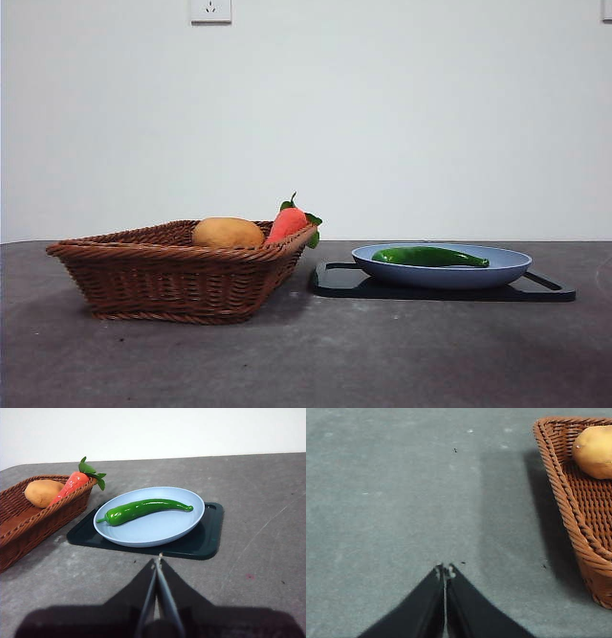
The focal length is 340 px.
1. distance from camera to the surface at (376,408) in mm?
Approximately 655mm.
2. Tell me the distance from the viewpoint to the surface at (538,415). Answer in mm.
Approximately 628mm.
3. What's the length of the vector from the surface at (376,408) to the surface at (396,450) in mm?
Approximately 215mm.
4. 200mm: is the surface at (396,450) farther than that from the camera? (Y/N)
Y.
5. Could you check which is nearer to the camera, the surface at (418,485) or the surface at (535,535)?
The surface at (535,535).
